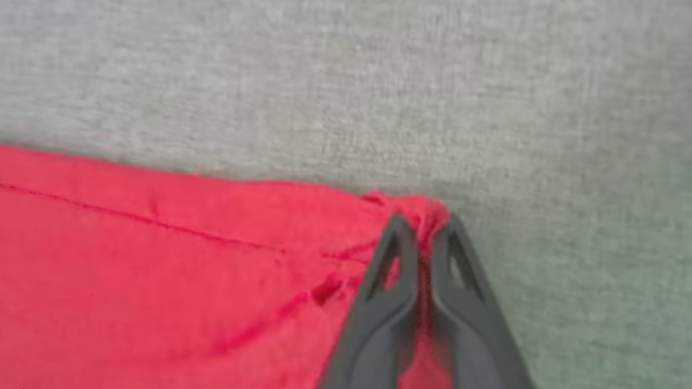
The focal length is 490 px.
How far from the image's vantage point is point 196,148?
0.133 metres

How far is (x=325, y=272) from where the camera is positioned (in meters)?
0.114

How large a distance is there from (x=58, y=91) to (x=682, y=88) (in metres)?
0.163

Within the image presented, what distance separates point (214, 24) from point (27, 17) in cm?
6.6

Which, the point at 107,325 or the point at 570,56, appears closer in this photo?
the point at 570,56

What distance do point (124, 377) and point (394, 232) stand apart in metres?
0.086

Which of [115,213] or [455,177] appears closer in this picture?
[455,177]

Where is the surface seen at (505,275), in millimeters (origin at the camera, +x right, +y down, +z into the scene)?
(35, 18, 103)

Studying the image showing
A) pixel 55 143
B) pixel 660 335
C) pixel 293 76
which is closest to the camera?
pixel 660 335

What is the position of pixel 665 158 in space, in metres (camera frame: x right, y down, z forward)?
(0.067, -0.008, 0.094)

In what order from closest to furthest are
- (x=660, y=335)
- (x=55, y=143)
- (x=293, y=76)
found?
(x=660, y=335)
(x=293, y=76)
(x=55, y=143)

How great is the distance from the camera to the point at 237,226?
0.124m

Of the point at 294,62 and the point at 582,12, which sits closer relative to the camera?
the point at 582,12

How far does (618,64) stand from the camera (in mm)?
98

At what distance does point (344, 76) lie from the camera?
0.394 feet

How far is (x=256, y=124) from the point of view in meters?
0.127

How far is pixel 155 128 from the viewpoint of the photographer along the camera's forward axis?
0.138 m

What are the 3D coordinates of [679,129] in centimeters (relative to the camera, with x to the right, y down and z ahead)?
(7.0, -1.4, 9.3)

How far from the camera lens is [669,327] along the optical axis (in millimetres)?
91

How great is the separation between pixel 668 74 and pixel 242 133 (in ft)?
0.330

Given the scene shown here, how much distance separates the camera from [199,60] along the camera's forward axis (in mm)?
135

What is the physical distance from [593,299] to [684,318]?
1.8 centimetres
